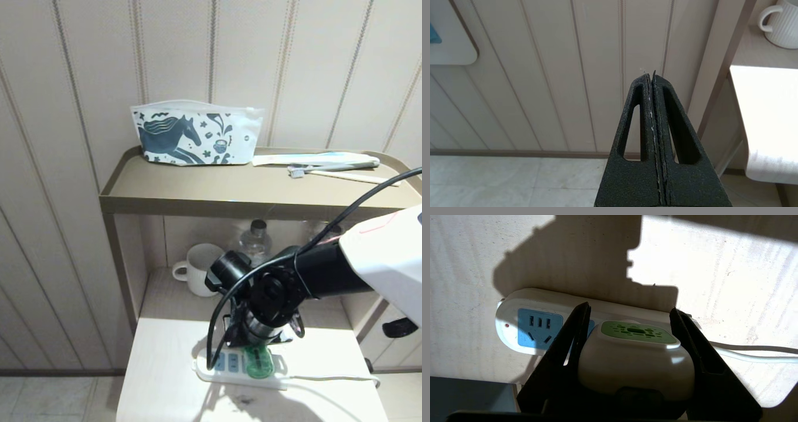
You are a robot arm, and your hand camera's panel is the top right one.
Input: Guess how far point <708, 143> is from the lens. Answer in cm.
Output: Point <708, 143> lies at roughly 95.3 centimeters from the camera.
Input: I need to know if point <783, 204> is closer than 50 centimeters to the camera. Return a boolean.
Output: False
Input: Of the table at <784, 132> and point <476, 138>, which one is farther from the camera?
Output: When point <476, 138> and the table at <784, 132> are compared by camera distance, the farther is point <476, 138>.
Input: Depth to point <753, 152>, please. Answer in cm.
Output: Relative to the camera, point <753, 152> sits at a depth of 37.4 centimeters.
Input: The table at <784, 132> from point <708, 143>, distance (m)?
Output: The 3D distance between the table at <784, 132> and point <708, 143> comes to 0.582 meters.
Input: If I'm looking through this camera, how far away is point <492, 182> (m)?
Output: Point <492, 182> lies at roughly 1.115 meters from the camera.
